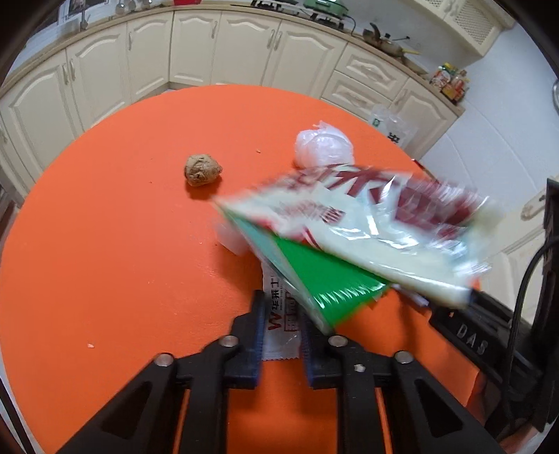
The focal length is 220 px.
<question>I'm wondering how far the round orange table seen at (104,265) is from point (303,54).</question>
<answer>Measured point to point, point (303,54) and the round orange table seen at (104,265) are 146.8 cm apart.</answer>
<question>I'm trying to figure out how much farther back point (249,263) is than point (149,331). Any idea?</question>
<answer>Point (249,263) is more remote from the camera than point (149,331) by 4.0 cm.</answer>
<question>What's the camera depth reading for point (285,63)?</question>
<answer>The estimated depth of point (285,63) from the camera is 113.6 cm.</answer>
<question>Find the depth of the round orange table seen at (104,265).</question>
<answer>The distance between the lens and the round orange table seen at (104,265) is 11.8 cm.</answer>
